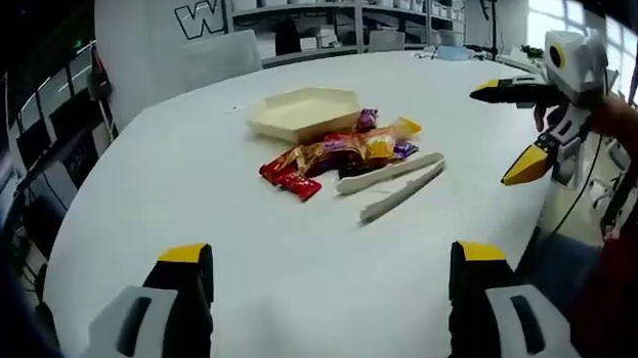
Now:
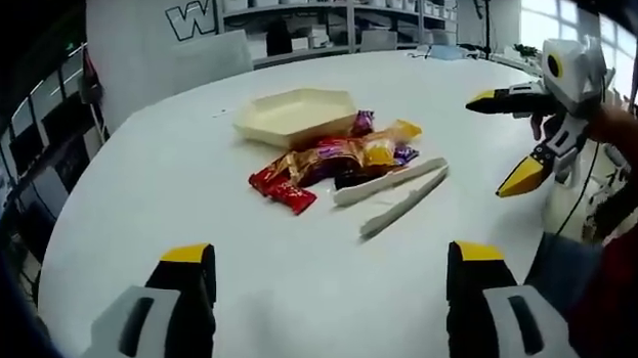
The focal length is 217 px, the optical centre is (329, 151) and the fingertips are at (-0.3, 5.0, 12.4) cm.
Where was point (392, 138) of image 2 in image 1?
[393, 134]
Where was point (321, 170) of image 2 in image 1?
[326, 162]
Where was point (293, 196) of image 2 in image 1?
[300, 185]
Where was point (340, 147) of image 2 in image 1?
[344, 142]
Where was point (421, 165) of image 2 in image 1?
[419, 159]
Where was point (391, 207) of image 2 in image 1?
[389, 195]
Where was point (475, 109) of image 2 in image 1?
[479, 98]
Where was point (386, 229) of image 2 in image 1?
[385, 215]
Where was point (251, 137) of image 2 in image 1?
[262, 132]
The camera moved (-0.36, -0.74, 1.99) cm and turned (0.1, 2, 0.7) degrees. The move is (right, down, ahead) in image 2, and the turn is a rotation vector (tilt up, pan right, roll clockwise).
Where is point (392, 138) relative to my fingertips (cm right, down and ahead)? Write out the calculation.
Same point in image 1: (393, 134)
Lens distortion: small
With the camera's turn undone = (393, 134) rotated by (-0.1, -2, -0.7) degrees = (385, 134)
Shift in x = 385 − 392 = -7 px, too small to triangulate
Depth by eye ≈ 26.3 cm
Right of the camera ≈ 7.9 cm
Down from the camera ≈ -1.6 cm
Offset = (right, down, depth) − fingertips = (7.9, -1.6, 26.3) − (-0.3, 5.0, 12.4) = (8.2, -6.6, 13.9) cm
Between the fingers? no
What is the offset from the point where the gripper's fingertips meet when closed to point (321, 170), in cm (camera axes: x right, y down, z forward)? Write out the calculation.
Same point in image 1: (326, 162)
Lens distortion: small
With the camera's turn undone = (326, 162) rotated by (-0.1, -2, -0.7) degrees = (319, 162)
Shift in y = 162 − 170 = -8 px, too small to triangulate
Depth by eye ≈ 23.3 cm
Right of the camera = (x − centre x) × depth ÷ focal length = (321 − 329) × 23.3 ÷ 217 = -0.9 cm
Down from the camera = (y − centre y) × depth ÷ focal length = (170 − 151) × 23.3 ÷ 217 = 2.0 cm
Offset = (right, down, depth) − fingertips = (-0.9, 2.0, 23.3) − (-0.3, 5.0, 12.4) = (-0.6, -3.0, 10.9) cm
Between the fingers? no
